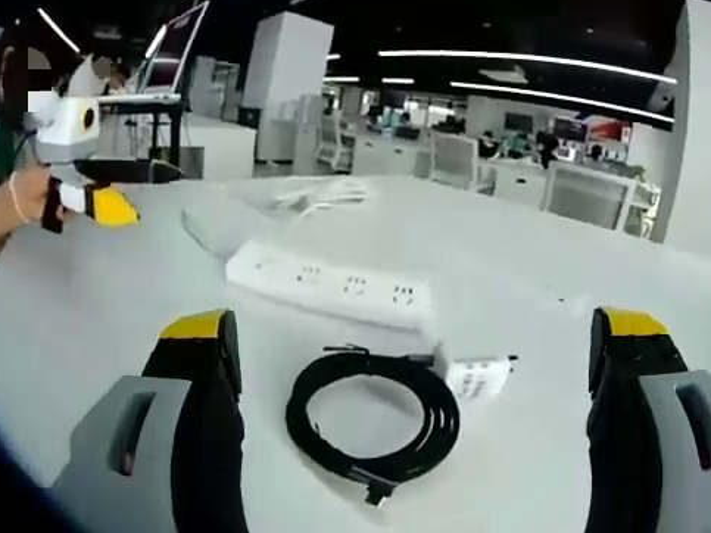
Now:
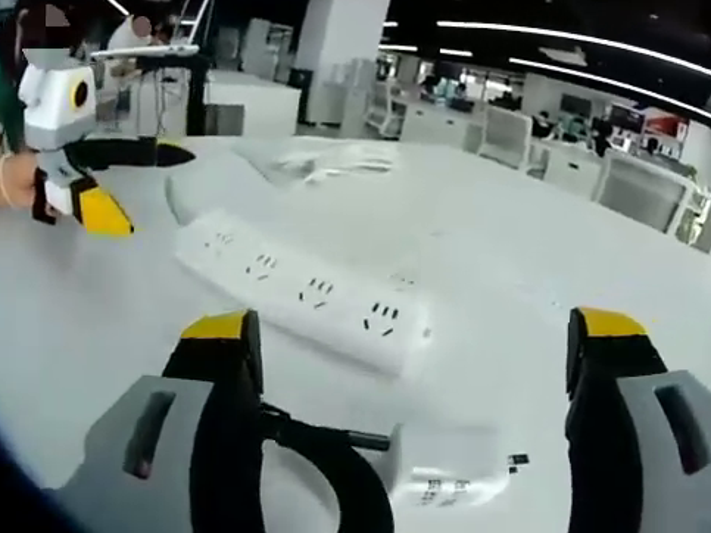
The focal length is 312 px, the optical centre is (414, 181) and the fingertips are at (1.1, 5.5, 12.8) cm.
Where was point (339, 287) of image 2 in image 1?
[370, 281]
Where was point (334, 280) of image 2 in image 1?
[364, 277]
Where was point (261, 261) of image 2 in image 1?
[307, 271]
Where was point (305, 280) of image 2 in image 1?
[343, 279]
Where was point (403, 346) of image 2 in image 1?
[420, 311]
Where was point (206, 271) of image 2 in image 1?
[261, 285]
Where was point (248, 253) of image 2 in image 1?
[292, 268]
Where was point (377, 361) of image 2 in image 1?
[403, 324]
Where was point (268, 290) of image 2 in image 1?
[319, 288]
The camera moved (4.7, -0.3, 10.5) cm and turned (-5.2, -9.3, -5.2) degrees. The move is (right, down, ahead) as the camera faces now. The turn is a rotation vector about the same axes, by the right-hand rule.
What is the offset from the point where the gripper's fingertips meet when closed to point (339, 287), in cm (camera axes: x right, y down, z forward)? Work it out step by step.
Same point in image 1: (370, 281)
Lens distortion: small
Corrected for the turn = (370, 281) rotated by (5.2, 9.3, 5.2) degrees = (414, 248)
Parallax in x = 414 - 339 = 75 px
Pixels from centre = 414 - 414 = 0 px
Depth = (focal length × move right - pixels from centre × move ahead) / parallax = (312 × 4.7 - 0 × 10.5) / 75 = (1466.4 - 0) / 75 = 1466.4 / 75 = 19.6 cm
Right of the camera ≈ -5.0 cm
Down from the camera ≈ 7.2 cm
Offset = (right, down, depth) - fingertips = (-5.0, 7.2, 19.6) - (1.1, 5.5, 12.8) = (-6.1, 1.7, 6.8) cm
Between the fingers? no
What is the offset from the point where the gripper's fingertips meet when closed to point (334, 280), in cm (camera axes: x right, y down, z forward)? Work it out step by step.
Same point in image 1: (364, 277)
Lens distortion: small
Corrected for the turn = (364, 277) rotated by (5.2, 9.3, 5.2) degrees = (409, 243)
Parallax in x = 409 - 334 = 75 px
Pixels from centre = 409 - 414 = -5 px
Depth = (focal length × move right - pixels from centre × move ahead) / parallax = (312 × 4.7 - (-5) × 10.5) / 75 = (1466.4 - (-52.5)) / 75 = 1518.9 / 75 = 20.3 cm
Right of the camera ≈ -5.5 cm
Down from the camera ≈ 6.9 cm
Offset = (right, down, depth) - fingertips = (-5.5, 6.9, 20.3) - (1.1, 5.5, 12.8) = (-6.6, 1.4, 7.5) cm
Between the fingers? no
